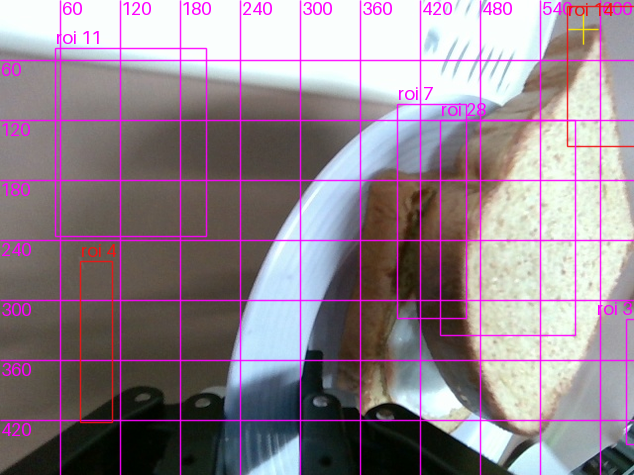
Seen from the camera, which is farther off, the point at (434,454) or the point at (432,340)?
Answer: the point at (432,340)
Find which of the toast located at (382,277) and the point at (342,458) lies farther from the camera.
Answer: the toast located at (382,277)
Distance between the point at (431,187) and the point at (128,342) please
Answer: approx. 19.2 cm
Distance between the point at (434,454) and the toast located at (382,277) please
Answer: approx. 5.5 cm
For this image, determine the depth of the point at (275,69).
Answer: approx. 20.4 cm
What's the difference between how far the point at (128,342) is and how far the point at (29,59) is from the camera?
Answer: approx. 6.8 cm
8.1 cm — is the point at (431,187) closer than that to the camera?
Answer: no
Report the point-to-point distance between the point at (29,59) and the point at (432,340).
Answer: approx. 19.4 cm
